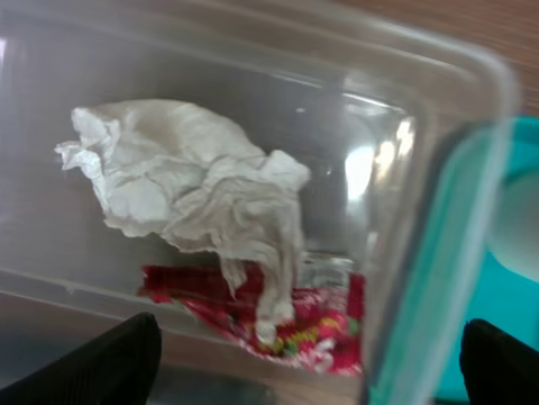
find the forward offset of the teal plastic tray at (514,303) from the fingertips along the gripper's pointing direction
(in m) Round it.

0.13 meters

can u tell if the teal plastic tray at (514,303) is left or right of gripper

right

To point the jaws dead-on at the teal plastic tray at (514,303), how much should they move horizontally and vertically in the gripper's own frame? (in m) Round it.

0.14 meters right / 0.10 meters down

